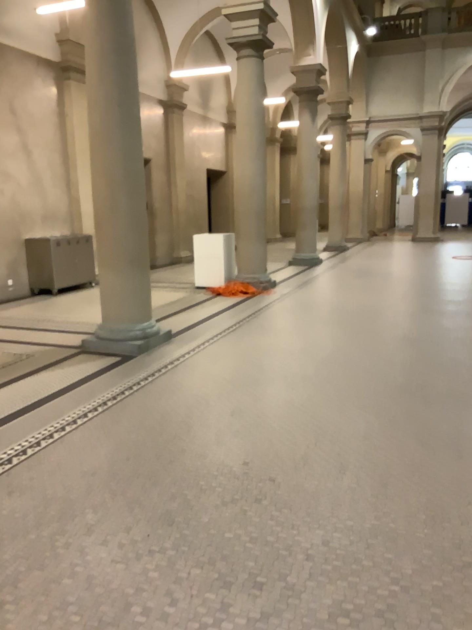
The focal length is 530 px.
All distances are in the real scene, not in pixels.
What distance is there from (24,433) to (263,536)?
1.96 meters

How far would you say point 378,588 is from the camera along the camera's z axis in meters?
2.09

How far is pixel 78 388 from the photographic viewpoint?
14.7 feet

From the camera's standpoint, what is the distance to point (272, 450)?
3295 mm

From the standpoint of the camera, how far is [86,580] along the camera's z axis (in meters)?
2.16

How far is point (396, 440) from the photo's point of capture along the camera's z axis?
3377mm

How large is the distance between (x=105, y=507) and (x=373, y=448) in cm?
164

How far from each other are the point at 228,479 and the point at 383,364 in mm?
2471

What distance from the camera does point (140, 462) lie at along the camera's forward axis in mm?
3168

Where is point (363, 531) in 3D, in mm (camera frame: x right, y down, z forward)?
(597, 1035, 2447)

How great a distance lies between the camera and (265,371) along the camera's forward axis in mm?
4855

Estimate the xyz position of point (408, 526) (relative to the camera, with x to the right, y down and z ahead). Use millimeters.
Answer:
(812, 1025, 2477)

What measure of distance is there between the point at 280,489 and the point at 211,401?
143cm

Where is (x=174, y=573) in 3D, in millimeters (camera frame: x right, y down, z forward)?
(-251, 1103, 2197)

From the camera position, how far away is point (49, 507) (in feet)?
8.89

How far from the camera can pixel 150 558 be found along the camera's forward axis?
2293mm

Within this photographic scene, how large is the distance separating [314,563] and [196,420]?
169 cm
